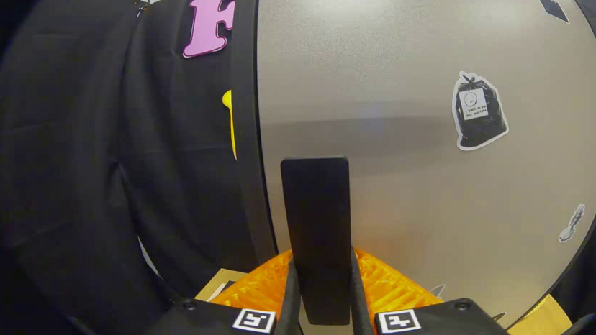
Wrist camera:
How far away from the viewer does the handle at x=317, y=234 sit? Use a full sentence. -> The handle at x=317, y=234 appears at a camera distance of 104 mm.
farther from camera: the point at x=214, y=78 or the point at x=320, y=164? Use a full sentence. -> Comparing the point at x=320, y=164 and the point at x=214, y=78, the more distant object is the point at x=214, y=78.
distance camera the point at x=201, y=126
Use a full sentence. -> From the viewpoint of this photo, the point at x=201, y=126 is 637 mm away.
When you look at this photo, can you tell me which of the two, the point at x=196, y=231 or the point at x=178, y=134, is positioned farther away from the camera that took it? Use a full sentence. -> In this photo, of the point at x=196, y=231 and the point at x=178, y=134, the more distant one is the point at x=196, y=231.
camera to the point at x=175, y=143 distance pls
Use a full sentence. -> From the viewpoint of this photo, the point at x=175, y=143 is 680 mm away.
